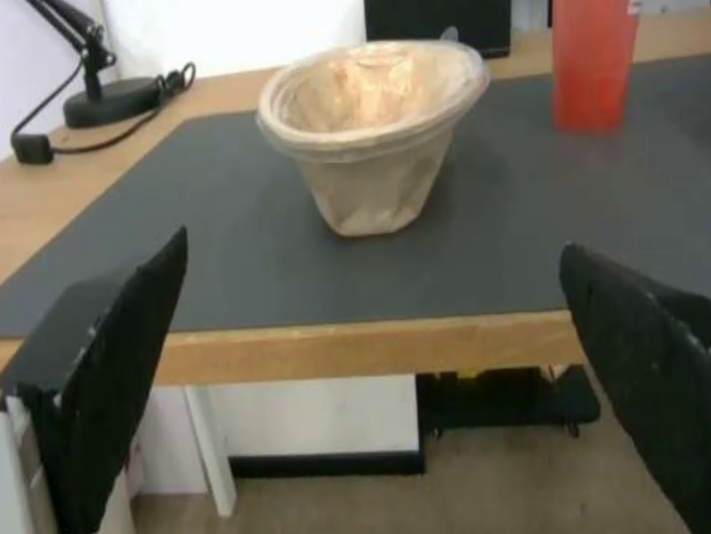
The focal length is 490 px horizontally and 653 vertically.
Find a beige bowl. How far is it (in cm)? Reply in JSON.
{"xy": [370, 135], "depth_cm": 25.2}
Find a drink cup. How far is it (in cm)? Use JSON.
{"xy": [599, 10], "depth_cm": 37.0}
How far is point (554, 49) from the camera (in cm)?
40.9
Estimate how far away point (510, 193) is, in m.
0.35
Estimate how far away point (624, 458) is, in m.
1.15
